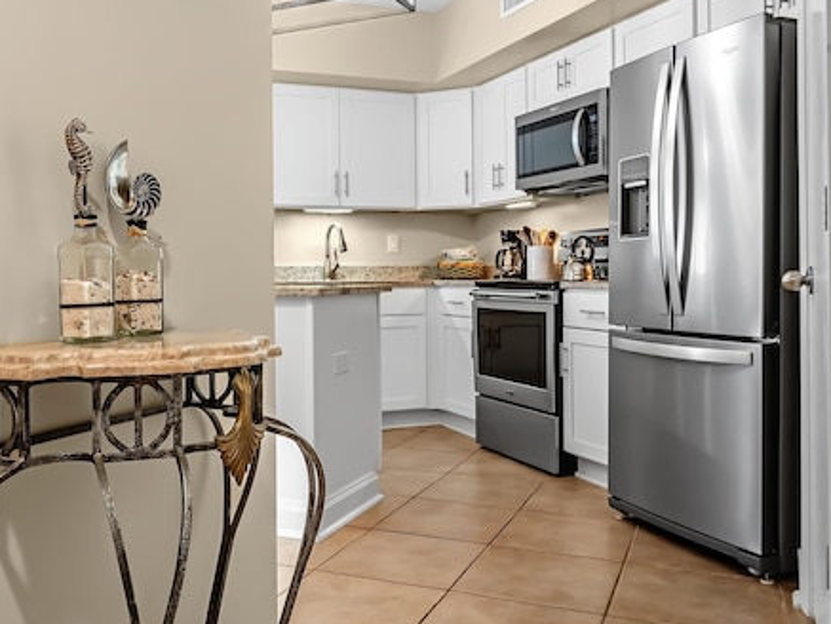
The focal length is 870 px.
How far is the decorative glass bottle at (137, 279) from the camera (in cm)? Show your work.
Edges: (144, 223), (141, 336)
Actual span ≈ 19.2 cm
Span in pixels = √((144 - 141)² + (336 - 223)²) = 113 px
Depth = focal length · actual span / span in pixels = 870 · 19.2 / 113 = 147.8 cm
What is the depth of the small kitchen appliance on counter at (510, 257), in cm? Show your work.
Edges: (511, 229), (510, 278)
Actual span ≈ 29.3 cm
Span in pixels = √((511 - 510)² + (278 - 229)²) = 49 px
Depth = focal length · actual span / span in pixels = 870 · 29.3 / 49 = 520.2 cm
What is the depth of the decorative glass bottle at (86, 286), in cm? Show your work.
Edges: (85, 216), (87, 341)
Actual span ≈ 19.6 cm
Span in pixels = √((87 - 85)² + (341 - 216)²) = 125 px
Depth = focal length · actual span / span in pixels = 870 · 19.6 / 125 = 136.4 cm
